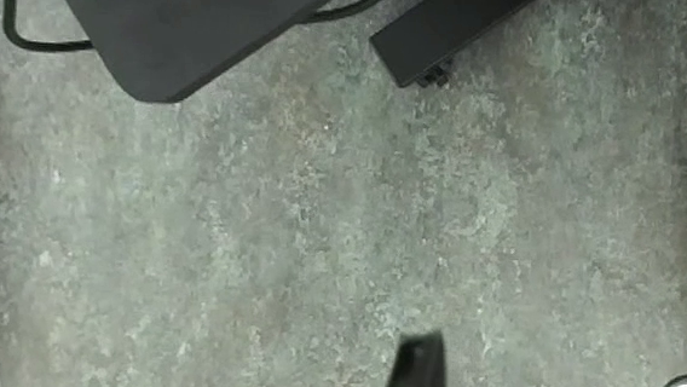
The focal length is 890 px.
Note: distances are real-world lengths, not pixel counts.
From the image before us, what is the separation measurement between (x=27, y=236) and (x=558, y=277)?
72.6 cm

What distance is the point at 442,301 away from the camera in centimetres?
113.5

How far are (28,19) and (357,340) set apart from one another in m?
0.604

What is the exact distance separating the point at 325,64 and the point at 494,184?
26.3 cm

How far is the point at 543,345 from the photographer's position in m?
1.096

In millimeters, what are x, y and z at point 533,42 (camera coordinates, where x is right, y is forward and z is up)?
(233, 1079, 185)

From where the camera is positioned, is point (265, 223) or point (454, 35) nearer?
point (454, 35)

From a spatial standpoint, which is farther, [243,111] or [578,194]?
[243,111]

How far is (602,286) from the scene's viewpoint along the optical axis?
1.068m

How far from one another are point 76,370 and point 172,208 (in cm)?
27.2

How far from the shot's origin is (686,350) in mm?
1040

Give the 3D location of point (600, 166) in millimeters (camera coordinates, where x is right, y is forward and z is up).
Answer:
(314, 1061, 35)

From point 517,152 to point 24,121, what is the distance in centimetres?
66.5

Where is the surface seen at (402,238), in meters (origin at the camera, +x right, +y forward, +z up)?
(0.076, 1.148, -0.058)

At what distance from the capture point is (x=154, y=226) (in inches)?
49.29

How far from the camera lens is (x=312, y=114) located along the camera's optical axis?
1175 mm

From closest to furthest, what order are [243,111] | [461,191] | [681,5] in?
[681,5] < [461,191] < [243,111]

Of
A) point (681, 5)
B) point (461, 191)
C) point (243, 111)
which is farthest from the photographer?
point (243, 111)

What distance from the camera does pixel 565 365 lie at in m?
1.089

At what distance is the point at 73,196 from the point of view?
1284 mm

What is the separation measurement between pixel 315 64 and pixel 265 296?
1.023ft

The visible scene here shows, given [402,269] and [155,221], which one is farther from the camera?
[155,221]

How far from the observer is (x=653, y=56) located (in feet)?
3.391
